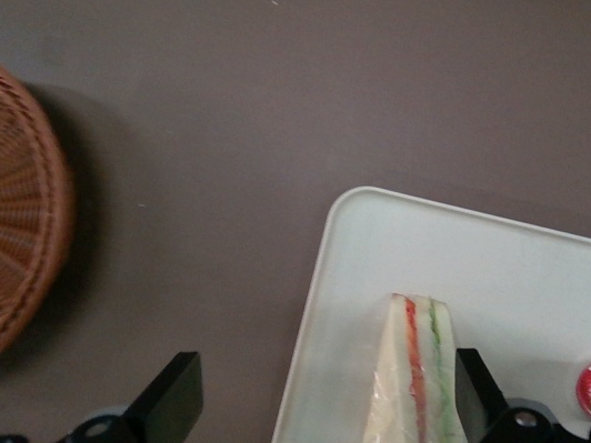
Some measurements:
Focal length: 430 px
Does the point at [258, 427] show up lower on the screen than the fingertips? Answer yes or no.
Yes

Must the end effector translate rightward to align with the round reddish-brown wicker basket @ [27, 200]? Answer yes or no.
No

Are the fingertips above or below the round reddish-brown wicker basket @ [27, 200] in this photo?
Below

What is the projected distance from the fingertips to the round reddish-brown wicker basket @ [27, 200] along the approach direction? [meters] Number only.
0.225

